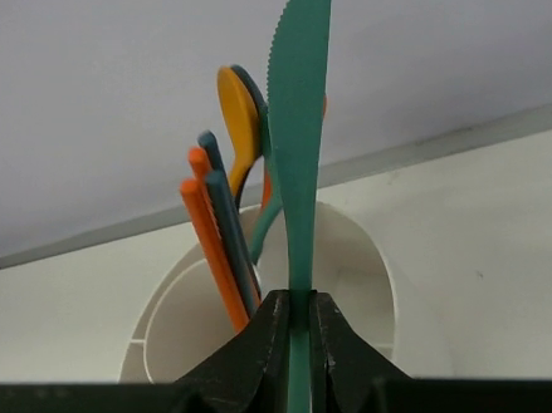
Depth comparison between point (264, 14) and point (5, 94): which is farther?
Answer:
point (5, 94)
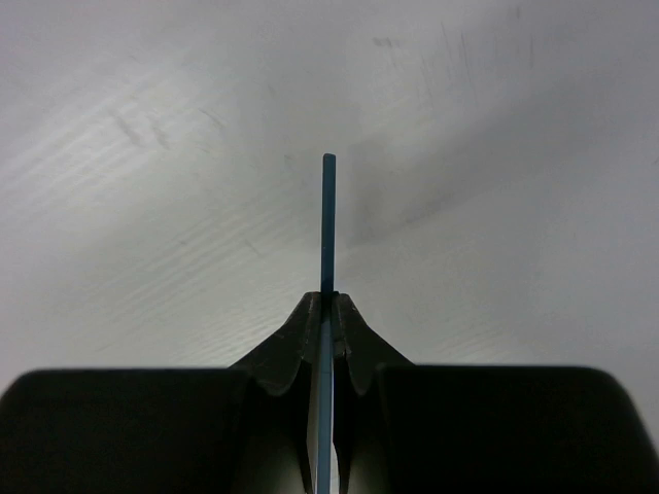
Depth comparison between point (154, 349) and point (191, 23): which is farther?
Answer:
point (154, 349)
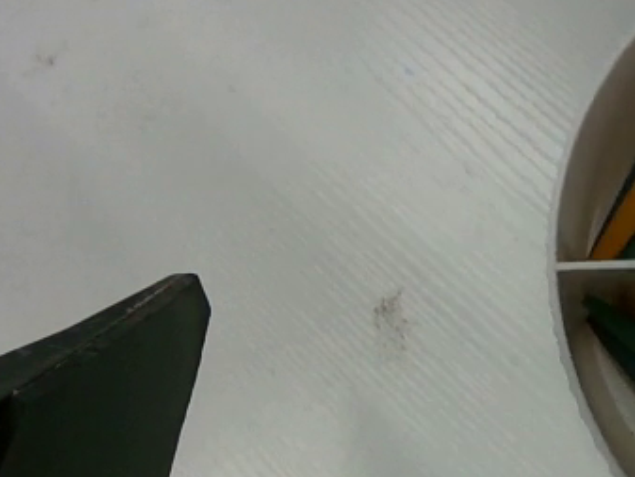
Depth comparison between point (366, 253) and point (12, 40): which is farther?
Answer:
point (12, 40)
